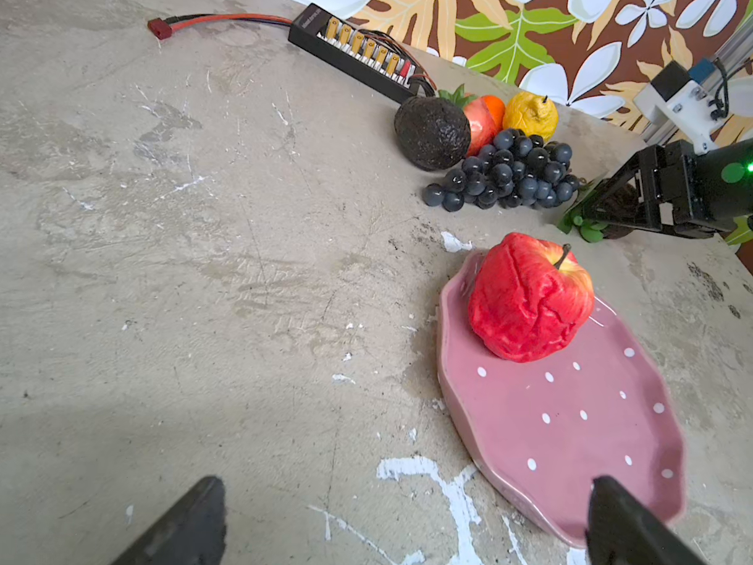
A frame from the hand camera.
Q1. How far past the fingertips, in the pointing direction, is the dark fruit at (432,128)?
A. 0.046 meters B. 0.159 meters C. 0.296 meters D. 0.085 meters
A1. C

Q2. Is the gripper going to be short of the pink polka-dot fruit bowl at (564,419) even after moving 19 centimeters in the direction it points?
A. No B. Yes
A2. A

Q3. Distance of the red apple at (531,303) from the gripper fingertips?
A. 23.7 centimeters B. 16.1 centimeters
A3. B

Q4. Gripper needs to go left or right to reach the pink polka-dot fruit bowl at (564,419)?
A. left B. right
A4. B

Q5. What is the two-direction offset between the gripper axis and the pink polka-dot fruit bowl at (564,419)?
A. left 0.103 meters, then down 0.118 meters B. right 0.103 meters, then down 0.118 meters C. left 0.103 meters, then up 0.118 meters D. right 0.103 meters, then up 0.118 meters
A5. B

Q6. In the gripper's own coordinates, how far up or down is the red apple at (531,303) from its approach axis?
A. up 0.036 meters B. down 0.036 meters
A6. B

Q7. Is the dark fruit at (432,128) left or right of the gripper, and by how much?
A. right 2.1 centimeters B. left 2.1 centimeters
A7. A

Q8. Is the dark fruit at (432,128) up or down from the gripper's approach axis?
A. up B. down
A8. A

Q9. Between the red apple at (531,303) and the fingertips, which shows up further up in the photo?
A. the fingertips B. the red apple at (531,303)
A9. B

